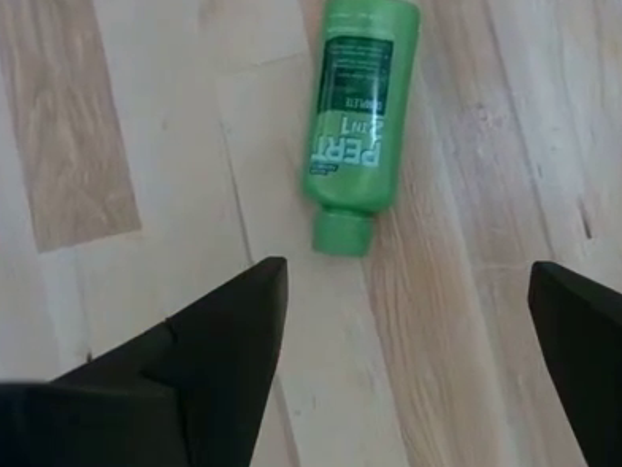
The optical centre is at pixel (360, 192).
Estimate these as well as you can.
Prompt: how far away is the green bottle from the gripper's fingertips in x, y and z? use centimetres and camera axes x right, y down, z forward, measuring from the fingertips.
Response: -0.7, -8.2, 8.3

